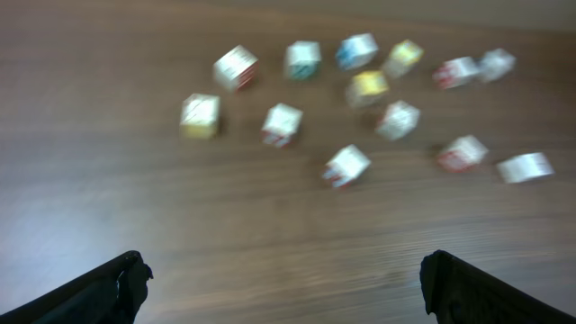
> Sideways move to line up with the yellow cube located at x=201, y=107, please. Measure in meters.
left: 0.092 meters
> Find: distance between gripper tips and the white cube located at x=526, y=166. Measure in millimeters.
410 millimeters
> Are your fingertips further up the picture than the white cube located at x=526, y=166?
no
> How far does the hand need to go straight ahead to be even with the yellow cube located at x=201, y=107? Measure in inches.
9.0 inches
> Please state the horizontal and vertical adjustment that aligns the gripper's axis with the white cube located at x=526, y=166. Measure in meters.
right: 0.304 meters, down: 0.095 meters
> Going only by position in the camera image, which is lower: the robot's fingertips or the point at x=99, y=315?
the point at x=99, y=315
